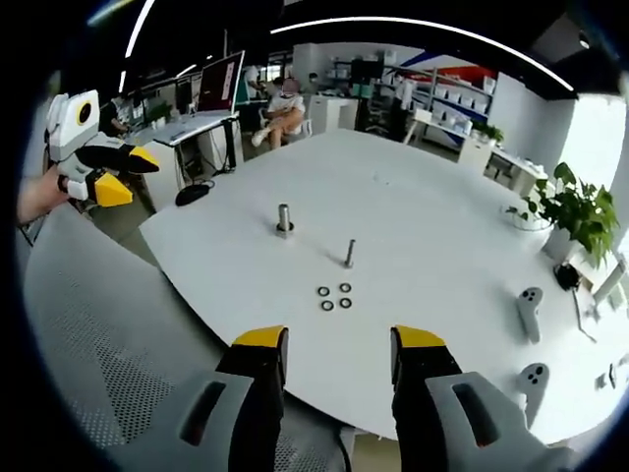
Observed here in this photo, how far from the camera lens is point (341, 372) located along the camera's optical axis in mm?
218

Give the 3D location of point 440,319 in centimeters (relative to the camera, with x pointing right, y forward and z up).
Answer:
(17.4, 27.8, -12.9)

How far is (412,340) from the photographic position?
82mm

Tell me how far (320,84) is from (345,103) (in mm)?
2351

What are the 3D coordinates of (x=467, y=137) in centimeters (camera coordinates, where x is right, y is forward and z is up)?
(183.5, 211.6, 134.5)

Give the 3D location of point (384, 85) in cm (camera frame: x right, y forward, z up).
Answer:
(136.7, 410.3, 384.4)

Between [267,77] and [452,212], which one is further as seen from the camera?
[267,77]

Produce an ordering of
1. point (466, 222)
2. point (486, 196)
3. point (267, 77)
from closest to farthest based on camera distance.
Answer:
point (466, 222), point (486, 196), point (267, 77)

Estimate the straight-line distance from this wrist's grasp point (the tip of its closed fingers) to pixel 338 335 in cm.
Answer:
15.0

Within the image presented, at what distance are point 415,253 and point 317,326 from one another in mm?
237

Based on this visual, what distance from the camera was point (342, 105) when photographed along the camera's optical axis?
127.63 inches

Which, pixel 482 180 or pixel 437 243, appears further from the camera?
pixel 482 180

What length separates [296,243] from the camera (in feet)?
1.25

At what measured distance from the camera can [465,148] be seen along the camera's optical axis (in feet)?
7.04

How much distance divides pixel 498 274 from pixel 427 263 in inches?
7.84

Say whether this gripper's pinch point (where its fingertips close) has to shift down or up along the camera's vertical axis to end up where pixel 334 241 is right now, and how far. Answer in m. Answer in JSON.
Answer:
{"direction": "up", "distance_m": 0.048}

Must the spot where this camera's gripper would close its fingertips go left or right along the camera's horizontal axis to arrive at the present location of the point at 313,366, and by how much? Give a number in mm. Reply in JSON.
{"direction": "left", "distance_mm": 33}

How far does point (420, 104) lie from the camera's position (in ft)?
13.21

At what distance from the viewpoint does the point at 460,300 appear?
305 mm

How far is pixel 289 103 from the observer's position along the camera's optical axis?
2.14 meters

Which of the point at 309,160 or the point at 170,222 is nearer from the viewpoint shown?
the point at 170,222

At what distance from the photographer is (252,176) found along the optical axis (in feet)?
1.89

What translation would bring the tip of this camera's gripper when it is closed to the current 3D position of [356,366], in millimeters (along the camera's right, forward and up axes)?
(21, 97, -107)

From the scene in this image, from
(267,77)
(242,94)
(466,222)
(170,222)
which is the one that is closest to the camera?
(170,222)

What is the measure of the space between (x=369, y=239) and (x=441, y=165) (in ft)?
2.33

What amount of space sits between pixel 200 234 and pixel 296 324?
0.28 m

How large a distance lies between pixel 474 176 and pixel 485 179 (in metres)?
0.08
